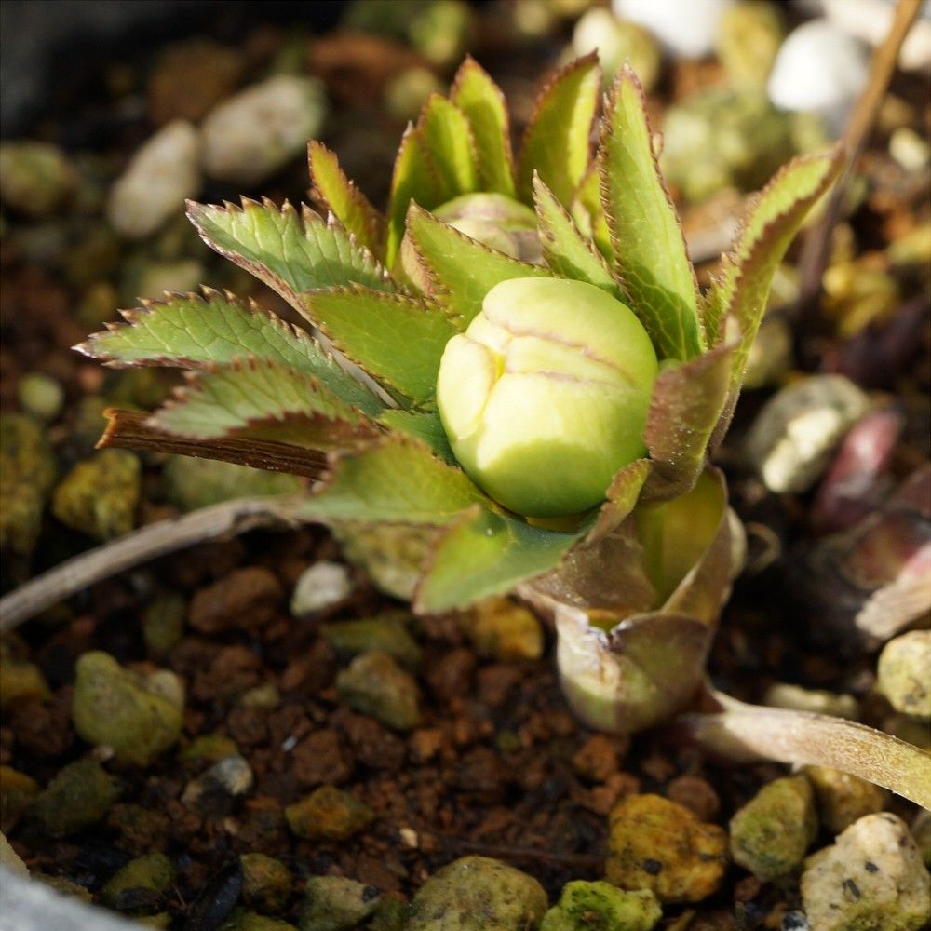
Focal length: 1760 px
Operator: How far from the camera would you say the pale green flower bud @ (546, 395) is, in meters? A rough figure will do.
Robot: 0.11 m
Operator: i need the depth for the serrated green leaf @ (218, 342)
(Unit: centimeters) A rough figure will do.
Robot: 12 cm
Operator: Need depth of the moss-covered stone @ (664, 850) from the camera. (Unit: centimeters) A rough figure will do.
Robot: 14 cm
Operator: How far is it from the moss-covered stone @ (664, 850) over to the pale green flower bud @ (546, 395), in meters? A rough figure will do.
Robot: 0.04 m
